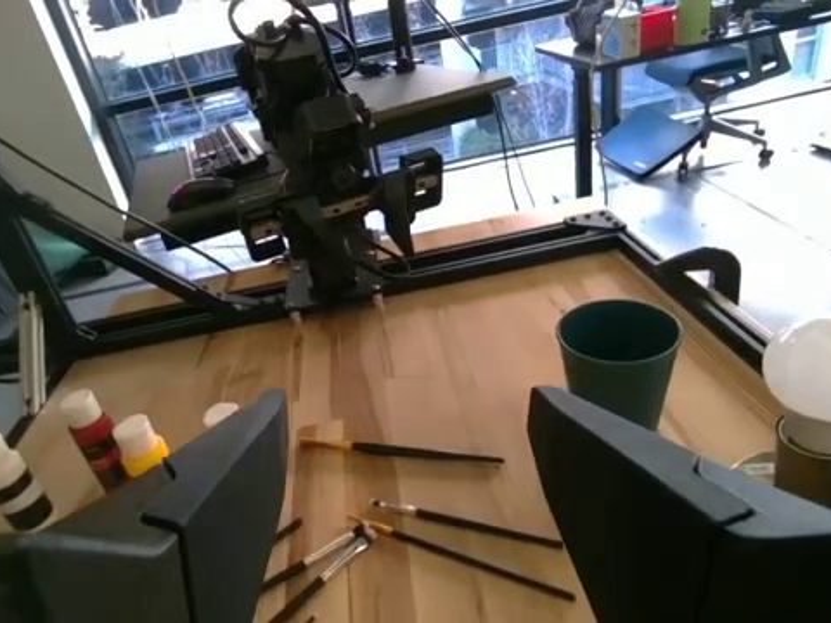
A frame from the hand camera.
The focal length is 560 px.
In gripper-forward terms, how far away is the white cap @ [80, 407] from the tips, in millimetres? I'd say 310 millimetres.
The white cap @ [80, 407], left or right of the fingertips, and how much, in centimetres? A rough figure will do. Just about 25 centimetres to the left.
